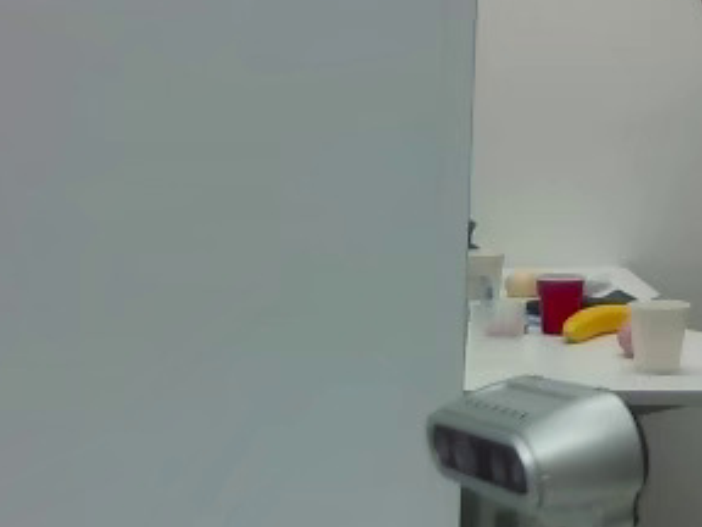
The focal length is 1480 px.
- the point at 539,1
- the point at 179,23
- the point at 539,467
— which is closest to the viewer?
the point at 539,467

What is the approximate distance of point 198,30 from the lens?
0.781 m

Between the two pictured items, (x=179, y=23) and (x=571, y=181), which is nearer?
(x=179, y=23)

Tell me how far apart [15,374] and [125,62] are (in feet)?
0.598

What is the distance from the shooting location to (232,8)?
77.8 cm

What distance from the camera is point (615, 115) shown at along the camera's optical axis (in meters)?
2.402

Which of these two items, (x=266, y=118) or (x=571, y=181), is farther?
(x=571, y=181)

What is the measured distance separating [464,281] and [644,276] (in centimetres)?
169.4

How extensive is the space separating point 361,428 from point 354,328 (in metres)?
0.056

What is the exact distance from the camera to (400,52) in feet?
2.549

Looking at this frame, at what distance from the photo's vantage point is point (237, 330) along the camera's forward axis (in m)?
0.803

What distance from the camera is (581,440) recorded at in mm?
507

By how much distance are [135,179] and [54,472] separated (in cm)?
17.2

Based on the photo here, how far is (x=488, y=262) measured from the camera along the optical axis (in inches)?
89.97

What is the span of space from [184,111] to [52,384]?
16.8cm

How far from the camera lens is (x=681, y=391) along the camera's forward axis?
1.695 meters

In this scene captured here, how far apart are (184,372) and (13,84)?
0.179 metres

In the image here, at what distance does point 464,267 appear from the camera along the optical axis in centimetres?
79.2

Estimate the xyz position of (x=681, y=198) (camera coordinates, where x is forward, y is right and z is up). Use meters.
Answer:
(2.418, 0.523, 0.100)

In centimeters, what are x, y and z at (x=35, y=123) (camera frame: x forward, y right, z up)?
(79.3, -16.8, 7.5)

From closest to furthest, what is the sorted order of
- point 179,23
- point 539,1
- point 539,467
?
point 539,467, point 179,23, point 539,1

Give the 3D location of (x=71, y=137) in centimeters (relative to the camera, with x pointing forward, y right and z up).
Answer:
(79.3, -14.9, 6.7)
